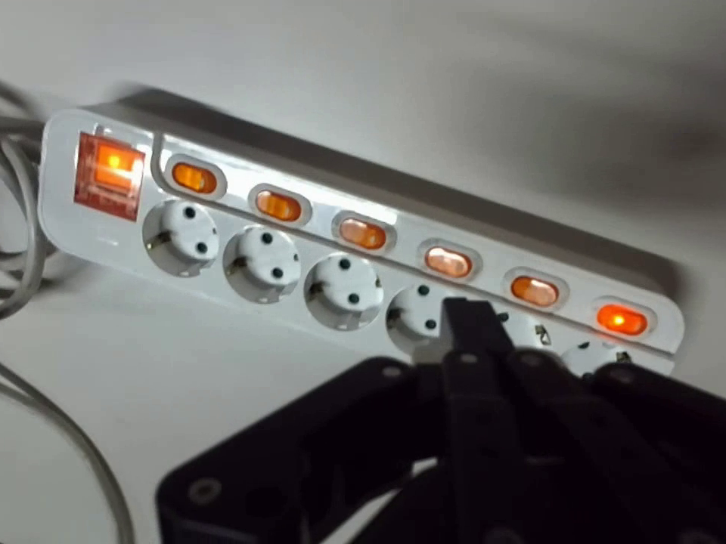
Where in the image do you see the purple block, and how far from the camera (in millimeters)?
There isn't a purple block in this view.

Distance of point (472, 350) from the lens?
approx. 132 mm

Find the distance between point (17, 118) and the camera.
approx. 306 mm

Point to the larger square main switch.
(112, 168)

